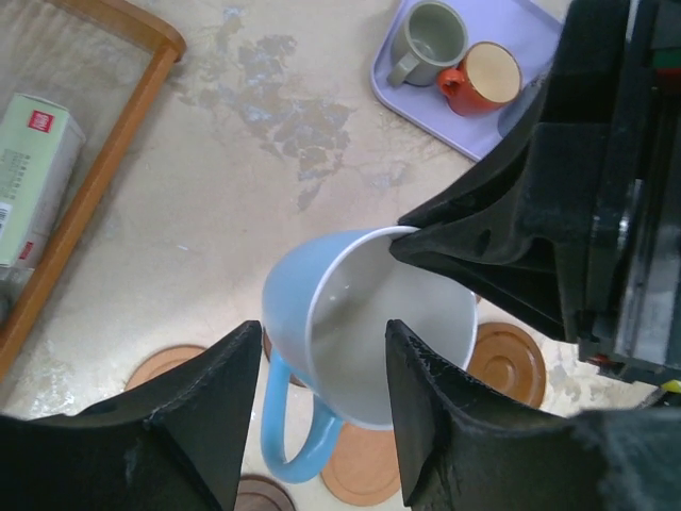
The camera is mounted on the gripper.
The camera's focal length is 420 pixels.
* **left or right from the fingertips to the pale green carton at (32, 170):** left
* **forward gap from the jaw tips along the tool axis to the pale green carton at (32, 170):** 6 inches
